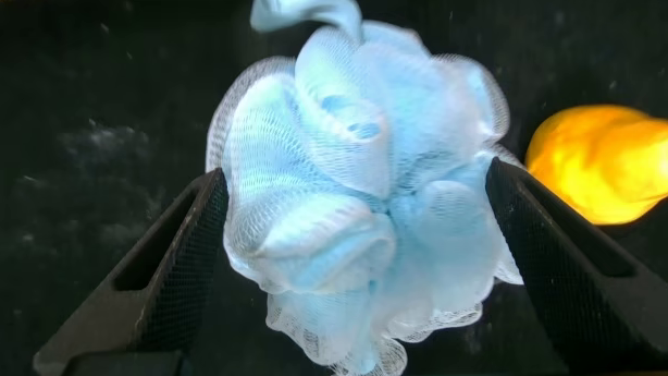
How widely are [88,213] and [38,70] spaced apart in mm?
80

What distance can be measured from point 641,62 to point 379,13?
0.189 metres

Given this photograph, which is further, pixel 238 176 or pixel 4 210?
pixel 4 210

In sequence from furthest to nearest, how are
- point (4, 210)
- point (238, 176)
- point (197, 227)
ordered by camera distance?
point (4, 210)
point (238, 176)
point (197, 227)

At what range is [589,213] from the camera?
19.7 cm

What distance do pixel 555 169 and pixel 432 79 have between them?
0.114 meters

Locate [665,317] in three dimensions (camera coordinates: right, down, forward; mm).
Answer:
(62, 24, 67)

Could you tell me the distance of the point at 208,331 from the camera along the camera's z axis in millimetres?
202

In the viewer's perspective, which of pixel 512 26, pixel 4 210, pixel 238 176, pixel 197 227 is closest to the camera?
pixel 197 227

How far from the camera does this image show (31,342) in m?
0.186

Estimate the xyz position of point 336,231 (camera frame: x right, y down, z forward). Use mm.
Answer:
(1, 14, 115)

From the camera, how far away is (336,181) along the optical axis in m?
0.123

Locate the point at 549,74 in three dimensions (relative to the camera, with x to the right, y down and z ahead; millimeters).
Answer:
(143, -75, 233)

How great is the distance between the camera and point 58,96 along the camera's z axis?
185 mm

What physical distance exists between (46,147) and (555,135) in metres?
0.282

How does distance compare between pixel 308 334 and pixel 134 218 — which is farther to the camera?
pixel 134 218

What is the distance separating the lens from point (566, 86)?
236mm

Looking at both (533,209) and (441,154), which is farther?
(441,154)

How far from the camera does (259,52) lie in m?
0.202

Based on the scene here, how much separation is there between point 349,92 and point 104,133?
14.6 centimetres

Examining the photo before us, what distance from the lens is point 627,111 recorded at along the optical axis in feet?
0.625

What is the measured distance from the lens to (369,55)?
0.130 metres

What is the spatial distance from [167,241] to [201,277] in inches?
0.61
